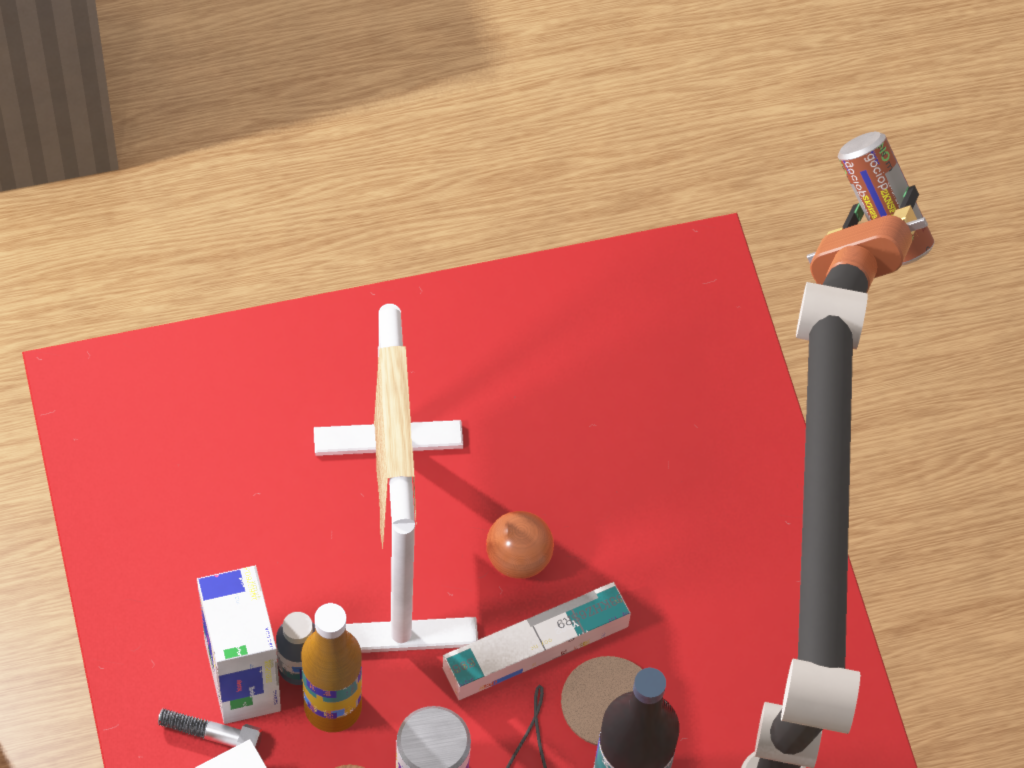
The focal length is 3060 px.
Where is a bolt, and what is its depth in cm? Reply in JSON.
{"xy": [210, 729], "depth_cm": 313.9}
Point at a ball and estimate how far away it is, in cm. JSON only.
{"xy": [520, 544], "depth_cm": 320.2}
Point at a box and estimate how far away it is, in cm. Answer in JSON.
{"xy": [536, 640], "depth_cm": 318.5}
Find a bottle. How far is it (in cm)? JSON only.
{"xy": [639, 726], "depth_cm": 293.8}
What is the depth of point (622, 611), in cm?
320.4
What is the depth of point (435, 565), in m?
3.262
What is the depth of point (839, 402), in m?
2.842
